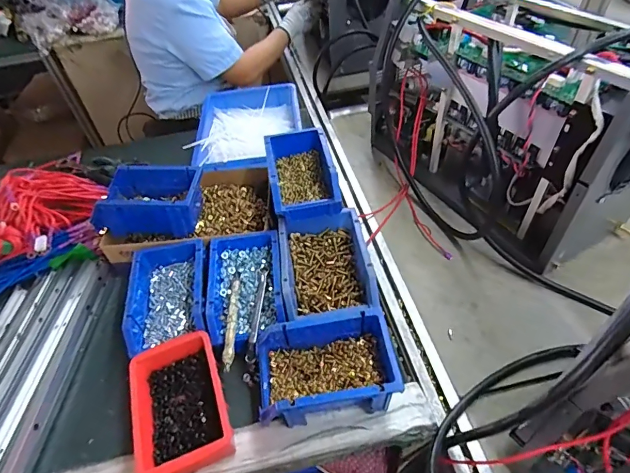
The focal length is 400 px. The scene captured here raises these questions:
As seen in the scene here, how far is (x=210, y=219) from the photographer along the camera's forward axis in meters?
0.666

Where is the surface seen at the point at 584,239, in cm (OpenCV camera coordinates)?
(40.8, 0.4, 60.1)

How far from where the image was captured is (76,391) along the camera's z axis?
0.513 meters

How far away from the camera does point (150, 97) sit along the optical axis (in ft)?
3.742

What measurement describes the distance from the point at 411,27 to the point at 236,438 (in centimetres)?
67.5

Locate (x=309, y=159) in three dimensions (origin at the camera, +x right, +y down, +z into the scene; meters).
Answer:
(-0.010, -0.132, 0.676)

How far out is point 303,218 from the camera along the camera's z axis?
593 millimetres

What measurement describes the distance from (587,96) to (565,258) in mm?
243

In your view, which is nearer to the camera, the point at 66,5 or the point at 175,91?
the point at 175,91

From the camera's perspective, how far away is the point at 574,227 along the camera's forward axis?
0.540 m

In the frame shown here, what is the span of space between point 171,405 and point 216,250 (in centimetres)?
21.2

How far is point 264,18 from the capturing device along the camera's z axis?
1535 millimetres

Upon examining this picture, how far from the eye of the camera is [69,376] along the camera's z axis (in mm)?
519

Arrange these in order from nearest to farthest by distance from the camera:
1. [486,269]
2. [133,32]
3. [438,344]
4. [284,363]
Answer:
[284,363], [438,344], [486,269], [133,32]

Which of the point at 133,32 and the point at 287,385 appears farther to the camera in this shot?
the point at 133,32

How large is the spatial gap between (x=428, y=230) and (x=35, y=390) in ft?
2.023

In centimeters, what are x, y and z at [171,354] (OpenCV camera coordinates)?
(-18.4, 15.1, 50.8)

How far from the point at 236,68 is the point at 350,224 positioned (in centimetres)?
71.7

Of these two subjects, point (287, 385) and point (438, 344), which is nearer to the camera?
point (287, 385)

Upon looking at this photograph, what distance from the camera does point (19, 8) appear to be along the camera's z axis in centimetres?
158.1

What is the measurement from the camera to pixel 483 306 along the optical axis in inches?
23.49

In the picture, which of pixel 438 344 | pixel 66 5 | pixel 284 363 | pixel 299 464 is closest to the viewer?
pixel 299 464

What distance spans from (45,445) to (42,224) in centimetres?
36.2
